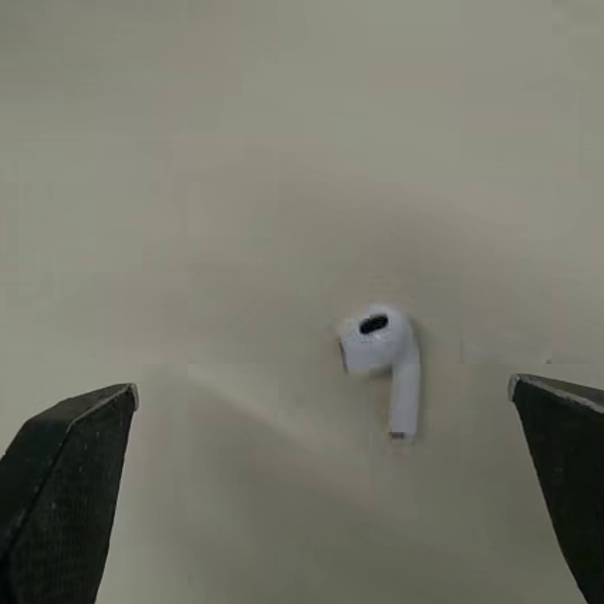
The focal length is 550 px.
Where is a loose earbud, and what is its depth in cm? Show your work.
Pixel: (381, 354)
Opposite edges: (347, 371), (419, 371)
Size in pixels = 419 - 347 = 72 px
Actual size ≈ 1.7 cm
Depth = focal length * actual size / size in pixels = 550 * 1.7 / 72 = 13.0 cm
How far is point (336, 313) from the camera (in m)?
0.135
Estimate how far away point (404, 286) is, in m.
0.135
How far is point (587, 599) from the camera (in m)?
0.077
